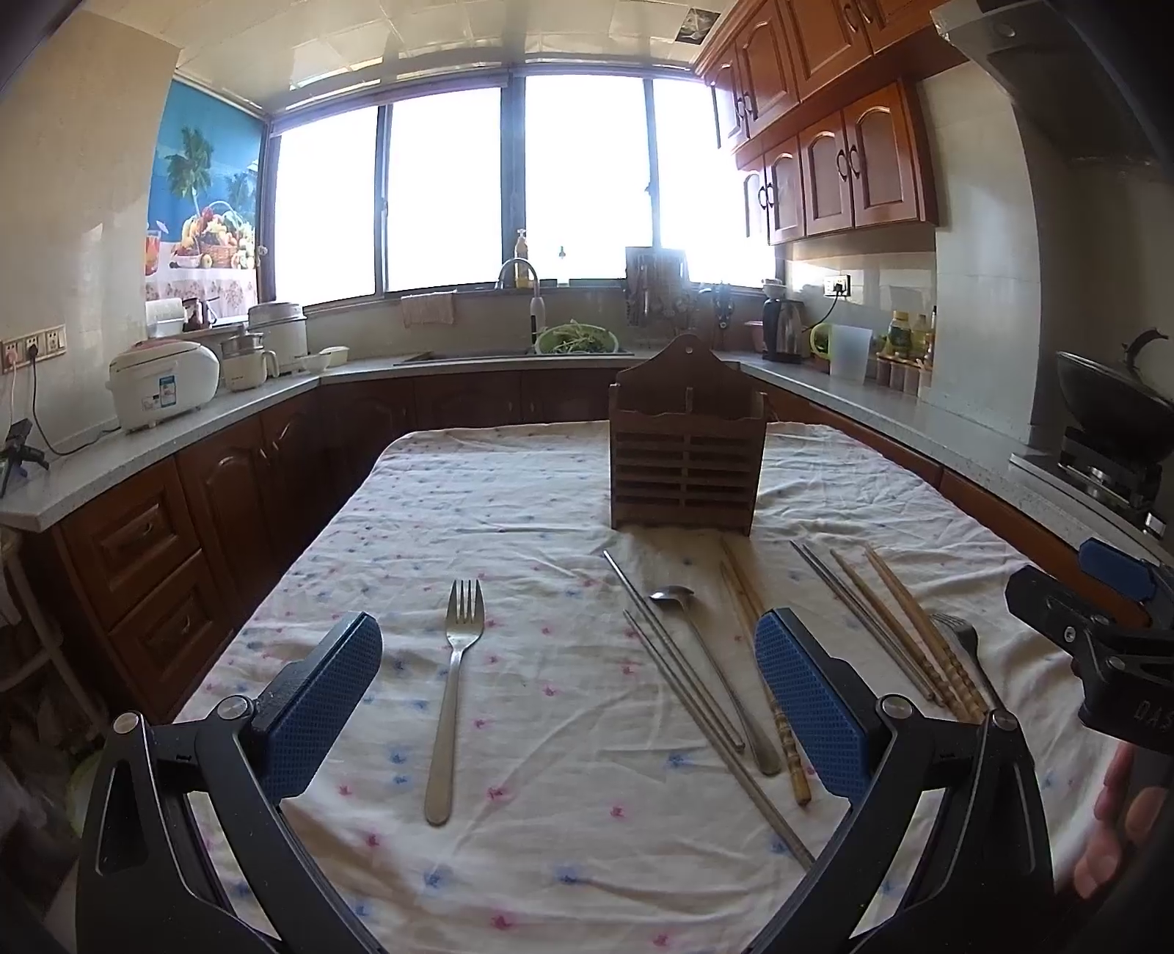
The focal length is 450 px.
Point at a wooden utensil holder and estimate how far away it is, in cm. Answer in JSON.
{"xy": [688, 448], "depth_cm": 40.4}
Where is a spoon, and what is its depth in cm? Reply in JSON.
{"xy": [759, 751], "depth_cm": 19.4}
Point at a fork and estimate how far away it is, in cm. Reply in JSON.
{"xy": [452, 690], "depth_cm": 24.6}
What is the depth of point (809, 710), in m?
0.074
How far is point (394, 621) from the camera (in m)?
0.305
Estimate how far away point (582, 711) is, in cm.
23.4
